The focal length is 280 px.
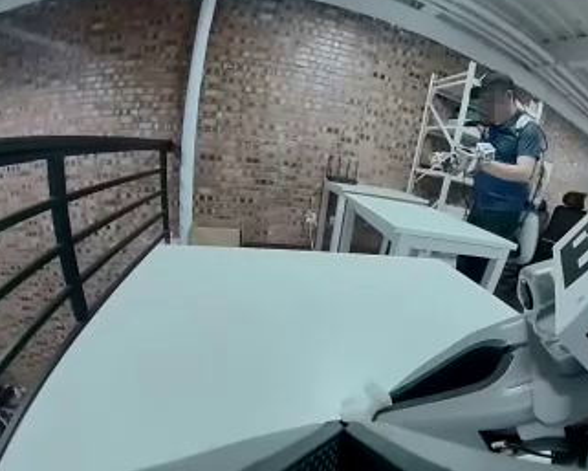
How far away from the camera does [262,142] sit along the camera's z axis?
2.524 metres

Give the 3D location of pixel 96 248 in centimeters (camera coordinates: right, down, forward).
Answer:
(-194.5, 5.9, 252.4)

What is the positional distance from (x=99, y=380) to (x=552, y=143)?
15.486 ft

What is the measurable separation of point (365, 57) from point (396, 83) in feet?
1.271

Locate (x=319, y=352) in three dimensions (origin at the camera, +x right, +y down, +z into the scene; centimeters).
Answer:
(2.3, 11.6, 25.6)

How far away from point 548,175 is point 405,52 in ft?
8.744

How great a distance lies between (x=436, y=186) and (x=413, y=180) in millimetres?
325

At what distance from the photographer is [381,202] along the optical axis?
57.06 inches

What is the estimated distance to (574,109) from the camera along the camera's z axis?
265.5 cm

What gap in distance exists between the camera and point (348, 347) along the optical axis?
267 millimetres

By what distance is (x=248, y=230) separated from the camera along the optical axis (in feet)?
8.961

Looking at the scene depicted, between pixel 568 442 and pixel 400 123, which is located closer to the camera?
pixel 568 442

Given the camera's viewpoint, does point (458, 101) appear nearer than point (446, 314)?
No

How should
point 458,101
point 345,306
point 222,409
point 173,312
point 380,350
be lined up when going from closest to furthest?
point 222,409 < point 380,350 < point 173,312 < point 345,306 < point 458,101

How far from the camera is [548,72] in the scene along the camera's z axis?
7.468 feet

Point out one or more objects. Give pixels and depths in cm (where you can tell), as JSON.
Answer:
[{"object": "person", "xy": [500, 165]}, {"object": "tissue", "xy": [359, 404], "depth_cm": 14.9}]

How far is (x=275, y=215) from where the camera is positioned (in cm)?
272.0

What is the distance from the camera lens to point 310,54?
2.350m
